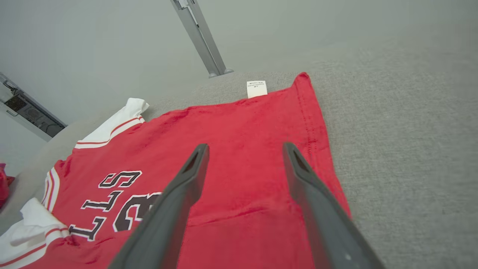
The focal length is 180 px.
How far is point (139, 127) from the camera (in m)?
0.295
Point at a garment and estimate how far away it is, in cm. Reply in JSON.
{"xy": [246, 234], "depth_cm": 13.7}
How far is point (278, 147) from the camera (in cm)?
18.1
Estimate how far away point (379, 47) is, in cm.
25.3
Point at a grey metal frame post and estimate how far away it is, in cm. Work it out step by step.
Pixel: (198, 31)
Endpoints: (191, 40), (210, 31)
Size in the image = sqrt((210 - 191)**2 + (40 - 31)**2) = 21 px
Physical size ~ 7.4 cm
Depth = focal length * physical size / size in the image = 180 * 7.4 / 21 = 63.4 cm
